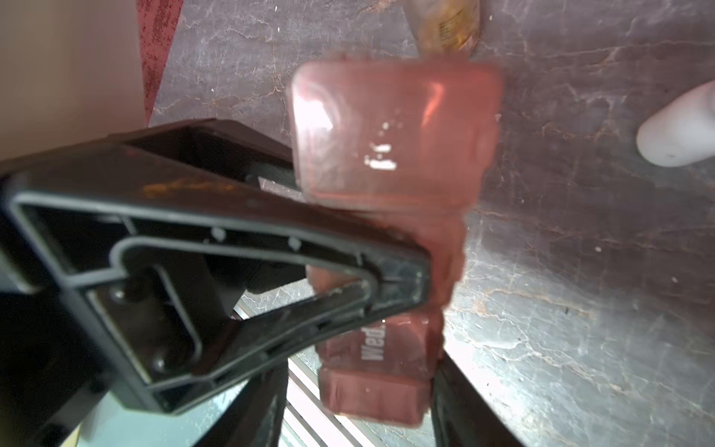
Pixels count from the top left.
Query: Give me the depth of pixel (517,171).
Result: 19.5 centimetres.
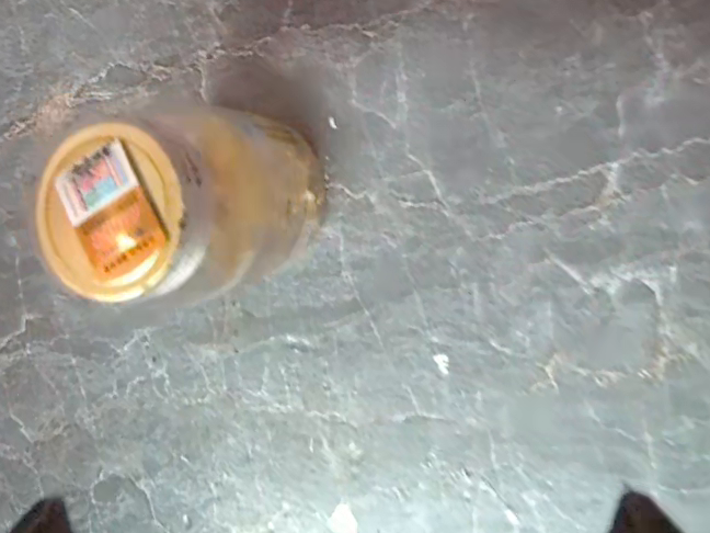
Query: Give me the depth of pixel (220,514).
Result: 26.9 centimetres.
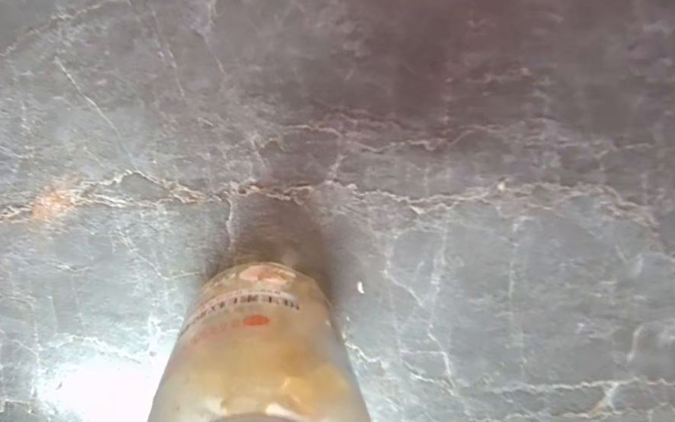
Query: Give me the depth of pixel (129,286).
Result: 17.1 centimetres.
